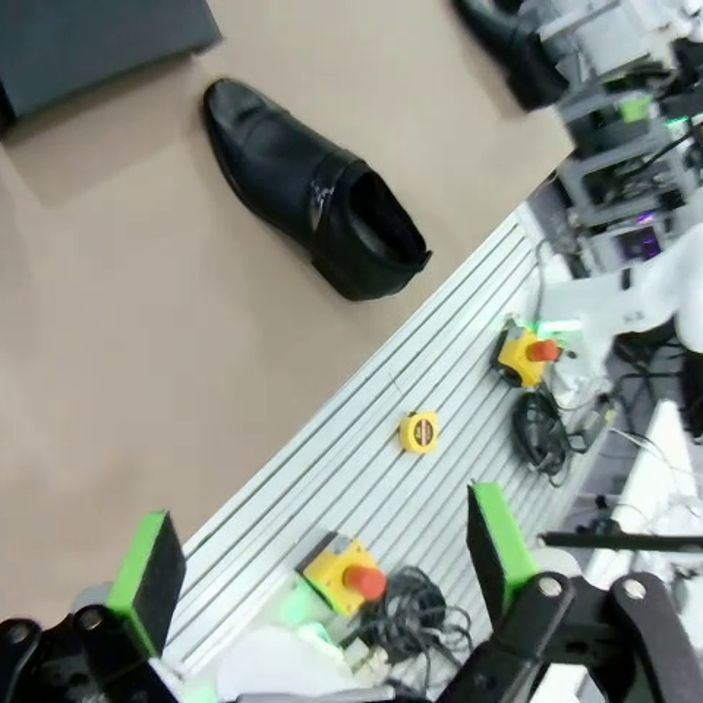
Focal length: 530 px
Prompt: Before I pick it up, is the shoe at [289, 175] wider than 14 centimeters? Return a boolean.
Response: false

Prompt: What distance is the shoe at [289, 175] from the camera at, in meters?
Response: about 0.463 meters

